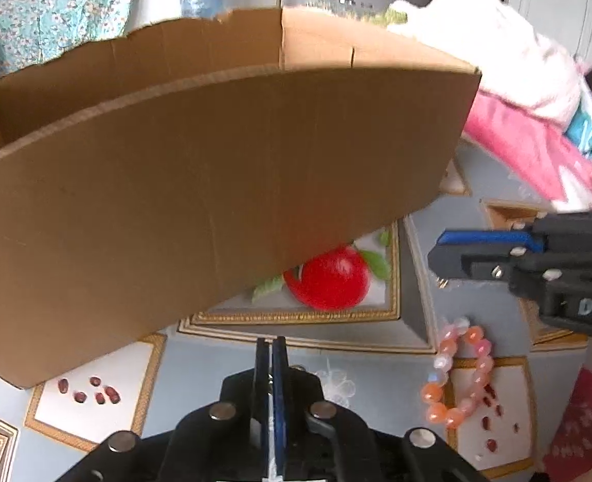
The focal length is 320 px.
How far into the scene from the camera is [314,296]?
0.545ft

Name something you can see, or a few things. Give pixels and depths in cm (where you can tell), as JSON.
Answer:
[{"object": "pink floral blanket", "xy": [537, 148]}, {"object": "open cardboard box", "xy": [162, 184], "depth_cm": 8.9}]

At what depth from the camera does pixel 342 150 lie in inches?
5.01

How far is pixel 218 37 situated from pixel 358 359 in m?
0.295

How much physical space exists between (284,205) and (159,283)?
2.40 inches

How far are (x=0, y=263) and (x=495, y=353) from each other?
0.759 ft

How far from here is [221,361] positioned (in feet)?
0.447

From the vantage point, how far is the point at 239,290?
0.159 metres

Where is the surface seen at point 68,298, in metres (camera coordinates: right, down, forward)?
(-0.083, 0.019, 0.093)

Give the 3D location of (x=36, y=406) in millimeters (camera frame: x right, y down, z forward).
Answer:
(-129, 80, 102)

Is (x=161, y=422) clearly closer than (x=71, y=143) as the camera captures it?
No

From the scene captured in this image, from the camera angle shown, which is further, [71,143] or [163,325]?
[163,325]

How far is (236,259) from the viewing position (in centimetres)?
13.8

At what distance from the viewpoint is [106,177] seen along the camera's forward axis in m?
0.075

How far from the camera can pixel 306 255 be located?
0.569 feet

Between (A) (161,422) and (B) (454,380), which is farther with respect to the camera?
(B) (454,380)

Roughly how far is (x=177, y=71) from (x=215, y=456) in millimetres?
302

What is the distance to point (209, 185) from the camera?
0.101 meters
